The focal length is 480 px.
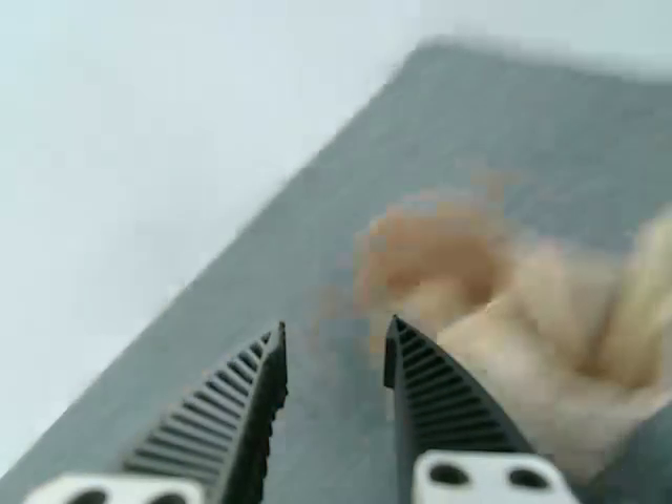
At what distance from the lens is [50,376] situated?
0.357 meters

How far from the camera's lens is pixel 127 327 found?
0.377 metres

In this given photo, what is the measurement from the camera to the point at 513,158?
0.421 m

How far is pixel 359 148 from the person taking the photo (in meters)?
0.445

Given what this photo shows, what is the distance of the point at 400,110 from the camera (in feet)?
1.523

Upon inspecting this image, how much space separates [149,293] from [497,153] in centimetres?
32.0

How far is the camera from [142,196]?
0.397 m

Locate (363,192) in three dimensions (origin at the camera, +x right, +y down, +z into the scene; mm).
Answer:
(34, -47, 419)

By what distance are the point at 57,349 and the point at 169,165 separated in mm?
168

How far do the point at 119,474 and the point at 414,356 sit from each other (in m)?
0.057

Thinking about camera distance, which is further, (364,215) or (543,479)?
(364,215)

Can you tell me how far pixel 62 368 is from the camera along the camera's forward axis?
36.0 cm

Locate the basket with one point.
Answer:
[525, 305]

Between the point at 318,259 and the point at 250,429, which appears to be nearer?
the point at 250,429

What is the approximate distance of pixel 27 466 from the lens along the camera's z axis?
0.333 meters

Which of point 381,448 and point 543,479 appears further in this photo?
point 381,448

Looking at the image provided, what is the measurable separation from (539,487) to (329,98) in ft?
1.504

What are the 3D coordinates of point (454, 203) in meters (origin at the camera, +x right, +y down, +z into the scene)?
(0.110, -0.036, 0.405)
